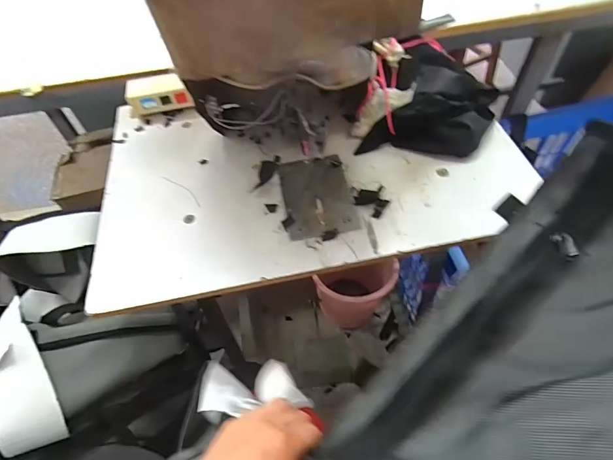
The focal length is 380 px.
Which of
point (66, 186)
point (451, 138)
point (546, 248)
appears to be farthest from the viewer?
point (66, 186)

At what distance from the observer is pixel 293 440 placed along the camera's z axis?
310 millimetres

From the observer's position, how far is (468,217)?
0.474 m

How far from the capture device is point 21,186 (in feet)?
5.105

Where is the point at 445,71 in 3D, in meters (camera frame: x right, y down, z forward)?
(0.206, -0.236, 0.560)

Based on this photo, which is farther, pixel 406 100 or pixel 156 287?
pixel 406 100

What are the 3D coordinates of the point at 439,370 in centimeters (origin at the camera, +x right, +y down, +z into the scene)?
(11.7, 12.4, 33.1)

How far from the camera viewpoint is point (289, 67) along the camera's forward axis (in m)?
0.365

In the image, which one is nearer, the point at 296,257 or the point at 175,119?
the point at 296,257

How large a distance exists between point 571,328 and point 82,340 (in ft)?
2.127

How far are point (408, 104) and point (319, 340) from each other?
1.950ft

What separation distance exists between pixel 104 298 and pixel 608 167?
0.532m

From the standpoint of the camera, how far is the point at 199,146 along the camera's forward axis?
0.606 metres

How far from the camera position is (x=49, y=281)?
2.287ft

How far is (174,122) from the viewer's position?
25.19 inches

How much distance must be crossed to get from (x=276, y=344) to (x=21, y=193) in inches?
49.05

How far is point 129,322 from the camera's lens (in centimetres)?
64.2

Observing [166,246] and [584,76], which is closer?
[166,246]

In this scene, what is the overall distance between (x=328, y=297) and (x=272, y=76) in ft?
2.154

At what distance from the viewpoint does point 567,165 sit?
0.342 m

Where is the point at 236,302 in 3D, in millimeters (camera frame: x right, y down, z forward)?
(-186, 193, 1009)

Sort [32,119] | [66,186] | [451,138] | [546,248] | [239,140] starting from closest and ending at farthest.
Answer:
[546,248] → [451,138] → [239,140] → [66,186] → [32,119]

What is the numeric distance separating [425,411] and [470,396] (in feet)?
0.131
